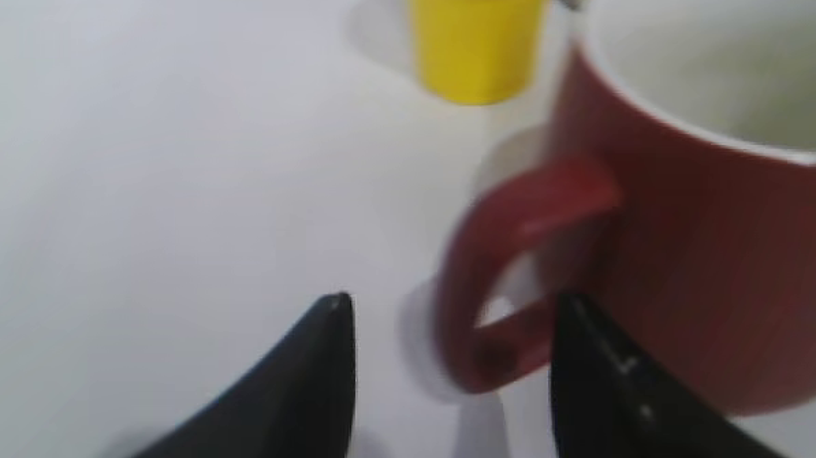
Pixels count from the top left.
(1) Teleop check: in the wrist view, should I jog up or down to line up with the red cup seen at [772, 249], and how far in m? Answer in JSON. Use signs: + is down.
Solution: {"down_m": -0.016}
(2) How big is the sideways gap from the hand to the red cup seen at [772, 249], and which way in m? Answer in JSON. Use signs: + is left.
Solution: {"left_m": -0.057}
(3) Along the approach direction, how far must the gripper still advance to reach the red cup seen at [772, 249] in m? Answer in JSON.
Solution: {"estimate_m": 0.005}
